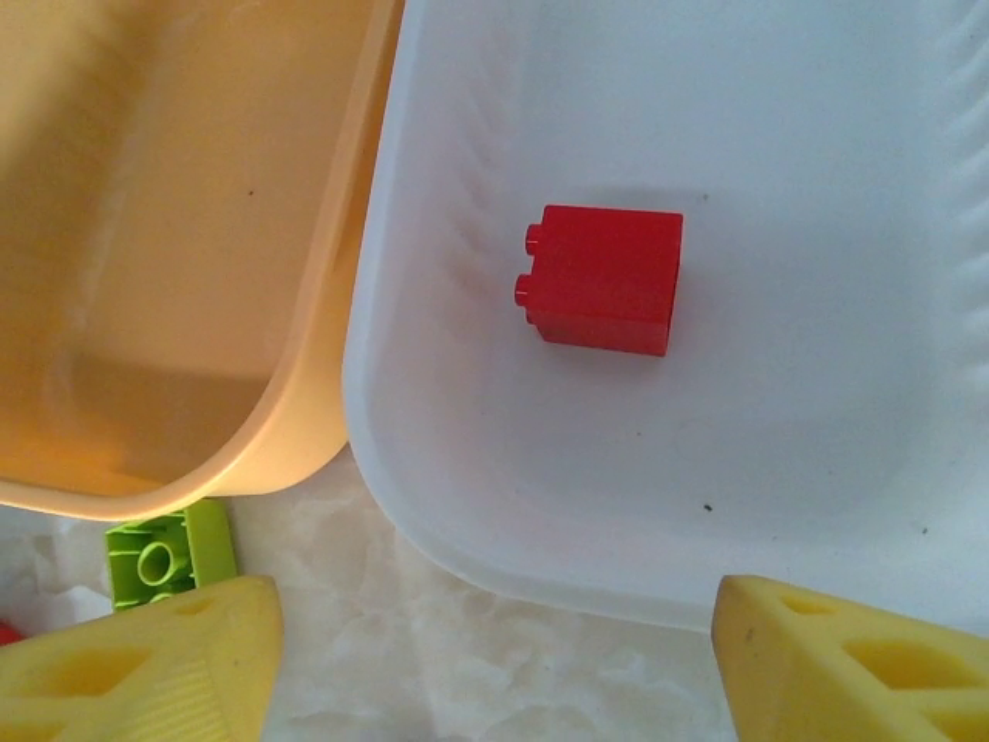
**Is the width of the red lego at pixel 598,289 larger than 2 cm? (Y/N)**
Y

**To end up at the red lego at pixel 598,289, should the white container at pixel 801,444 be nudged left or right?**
left

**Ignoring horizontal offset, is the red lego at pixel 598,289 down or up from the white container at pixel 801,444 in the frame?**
up

